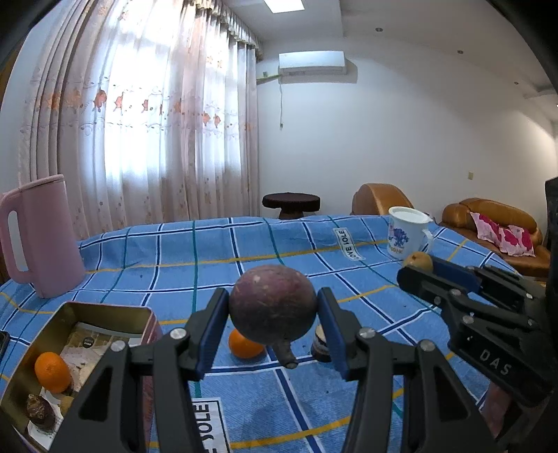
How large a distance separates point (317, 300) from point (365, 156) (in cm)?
251.7

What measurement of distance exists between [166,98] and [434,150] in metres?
2.806

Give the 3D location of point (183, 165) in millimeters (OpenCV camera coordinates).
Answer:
(-602, -490, 1291)

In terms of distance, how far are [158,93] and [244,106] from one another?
1.204 metres

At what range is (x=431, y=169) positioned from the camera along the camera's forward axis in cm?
196.4

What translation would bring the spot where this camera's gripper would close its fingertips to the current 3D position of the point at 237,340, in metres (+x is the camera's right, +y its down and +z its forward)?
(-0.033, 0.061, 0.052)

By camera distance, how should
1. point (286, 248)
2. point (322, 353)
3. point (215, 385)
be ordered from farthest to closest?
point (286, 248) → point (322, 353) → point (215, 385)

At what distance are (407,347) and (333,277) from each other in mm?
277

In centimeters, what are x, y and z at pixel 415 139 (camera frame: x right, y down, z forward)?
(169.3, -117.0, 191.8)

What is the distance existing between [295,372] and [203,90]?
182.7 centimetres

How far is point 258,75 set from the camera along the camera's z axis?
2.109 metres

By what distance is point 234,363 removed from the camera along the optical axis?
181 millimetres

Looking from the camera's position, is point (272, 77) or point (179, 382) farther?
point (272, 77)

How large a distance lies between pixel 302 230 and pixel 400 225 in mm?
207

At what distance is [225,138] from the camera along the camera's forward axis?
1902mm

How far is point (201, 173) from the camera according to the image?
154.2cm

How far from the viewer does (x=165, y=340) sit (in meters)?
0.069

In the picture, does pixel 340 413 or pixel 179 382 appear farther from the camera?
pixel 340 413

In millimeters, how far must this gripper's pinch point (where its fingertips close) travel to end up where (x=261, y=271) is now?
27

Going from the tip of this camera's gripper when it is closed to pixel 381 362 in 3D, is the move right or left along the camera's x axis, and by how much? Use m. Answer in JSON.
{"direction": "right", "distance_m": 0.038}

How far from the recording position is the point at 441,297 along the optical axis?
0.093m

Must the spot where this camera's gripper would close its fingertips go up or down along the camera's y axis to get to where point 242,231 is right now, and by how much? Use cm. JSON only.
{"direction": "up", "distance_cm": 4.9}

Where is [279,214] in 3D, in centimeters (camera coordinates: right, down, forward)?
(7.4, -25.3, 223.4)

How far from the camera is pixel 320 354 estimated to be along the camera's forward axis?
18.1cm

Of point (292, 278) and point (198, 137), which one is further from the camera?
point (198, 137)

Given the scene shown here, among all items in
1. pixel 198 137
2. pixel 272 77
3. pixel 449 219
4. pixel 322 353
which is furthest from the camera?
pixel 272 77

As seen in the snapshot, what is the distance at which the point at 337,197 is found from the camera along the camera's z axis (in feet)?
7.934
